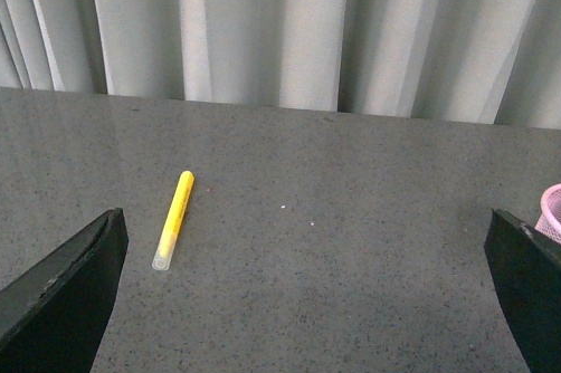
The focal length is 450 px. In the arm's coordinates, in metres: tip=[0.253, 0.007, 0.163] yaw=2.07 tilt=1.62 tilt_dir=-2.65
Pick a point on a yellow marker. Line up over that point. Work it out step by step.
Yellow marker: pixel (173, 219)
Where the gripper would land: below the image
Gap right in the image ≈ -0.089 m
Gap up in the image ≈ 0.277 m
Image right, in the arm's axes = (cos(yaw), sin(yaw)) = (cos(2.07), sin(2.07)) = (-0.479, 0.878)
Image up, in the arm's axes = (-sin(yaw), cos(yaw)) = (-0.878, -0.479)
Move = gap right × image right + gap up × image up = -0.089 × (-0.479, 0.878) + 0.277 × (-0.878, -0.479) = (-0.201, -0.211) m
Target = tip + move = (0.253, 0.007) + (-0.201, -0.211) = (0.052, -0.204) m
Length of the move = √((-0.201)² + (-0.211)²) = 0.291 m
Lined up to begin with (within 0.02 m)? 0.291 ≥ 0.02, so no
